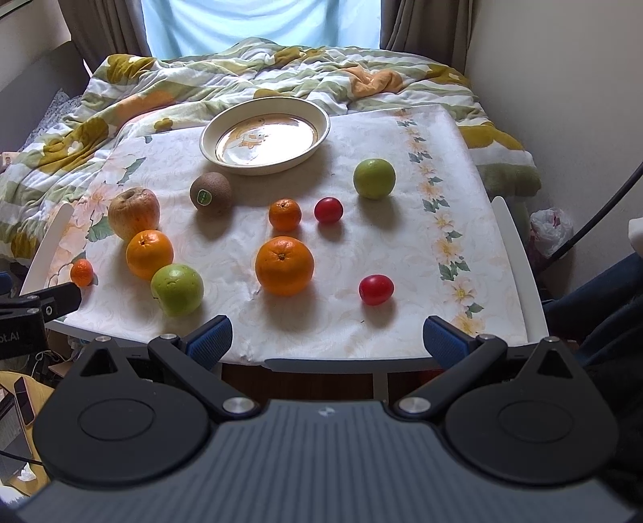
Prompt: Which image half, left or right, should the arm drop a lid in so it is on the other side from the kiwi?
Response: right

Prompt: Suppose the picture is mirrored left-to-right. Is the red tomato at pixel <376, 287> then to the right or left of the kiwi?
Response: left

